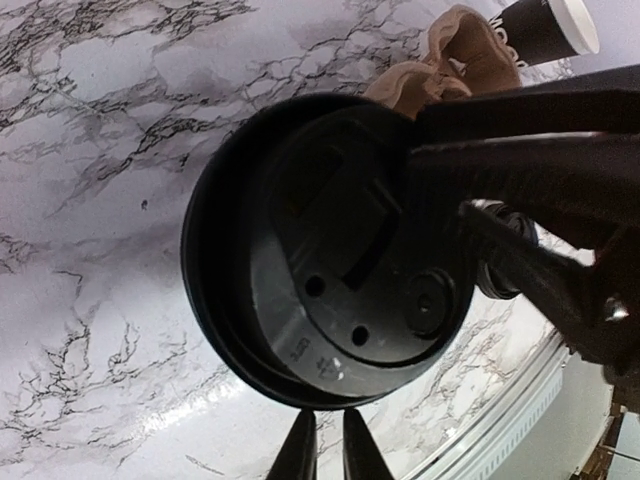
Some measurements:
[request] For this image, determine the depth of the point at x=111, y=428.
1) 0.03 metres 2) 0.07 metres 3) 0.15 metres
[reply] 3
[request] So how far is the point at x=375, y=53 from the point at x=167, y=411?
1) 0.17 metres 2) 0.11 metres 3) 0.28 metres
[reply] 3
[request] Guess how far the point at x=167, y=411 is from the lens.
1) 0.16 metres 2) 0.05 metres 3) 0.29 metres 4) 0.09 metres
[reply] 1
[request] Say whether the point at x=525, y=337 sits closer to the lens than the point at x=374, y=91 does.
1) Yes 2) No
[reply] 2
